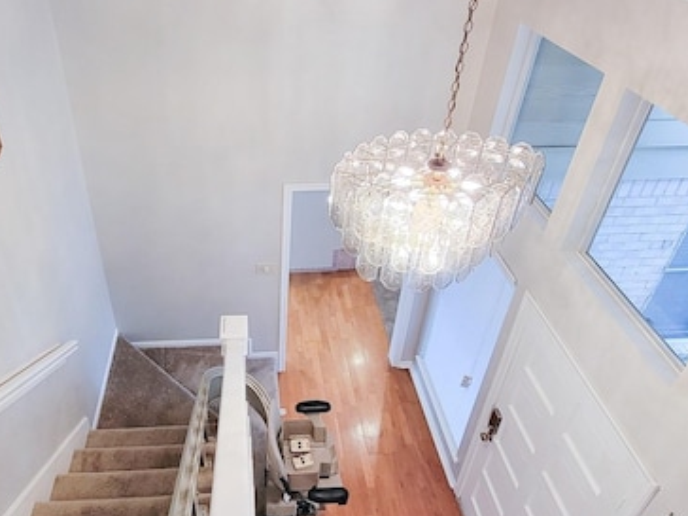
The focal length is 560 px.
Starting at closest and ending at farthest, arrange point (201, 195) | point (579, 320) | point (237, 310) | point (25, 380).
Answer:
point (25, 380) < point (579, 320) < point (201, 195) < point (237, 310)

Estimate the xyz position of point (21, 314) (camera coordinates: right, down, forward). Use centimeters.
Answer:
(-171, 30, 281)

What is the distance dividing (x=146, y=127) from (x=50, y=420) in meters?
2.07

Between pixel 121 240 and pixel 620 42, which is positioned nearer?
pixel 620 42

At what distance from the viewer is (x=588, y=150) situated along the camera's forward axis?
2.86 meters

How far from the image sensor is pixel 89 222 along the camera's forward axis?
4234mm

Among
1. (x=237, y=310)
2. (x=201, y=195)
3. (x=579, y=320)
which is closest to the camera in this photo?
(x=579, y=320)

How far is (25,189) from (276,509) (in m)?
2.52

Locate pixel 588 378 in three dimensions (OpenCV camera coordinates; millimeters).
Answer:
(1142, 568, 2866)

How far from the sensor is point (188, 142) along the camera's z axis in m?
4.02

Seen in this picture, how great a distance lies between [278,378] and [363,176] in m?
3.69

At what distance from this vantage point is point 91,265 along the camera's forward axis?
4276 mm

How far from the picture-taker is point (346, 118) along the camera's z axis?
13.6ft

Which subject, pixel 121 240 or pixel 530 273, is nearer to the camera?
pixel 530 273

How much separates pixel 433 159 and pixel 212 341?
387 centimetres

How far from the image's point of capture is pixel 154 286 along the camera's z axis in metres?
4.84

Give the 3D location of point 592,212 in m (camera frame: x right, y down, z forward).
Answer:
(1.21, -0.23, 2.96)

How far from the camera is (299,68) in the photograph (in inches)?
151

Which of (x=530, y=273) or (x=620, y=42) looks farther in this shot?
(x=530, y=273)

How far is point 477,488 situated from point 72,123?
3879 millimetres

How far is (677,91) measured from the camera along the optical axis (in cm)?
228

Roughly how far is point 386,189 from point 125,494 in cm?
245

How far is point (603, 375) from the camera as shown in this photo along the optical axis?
2.75 m
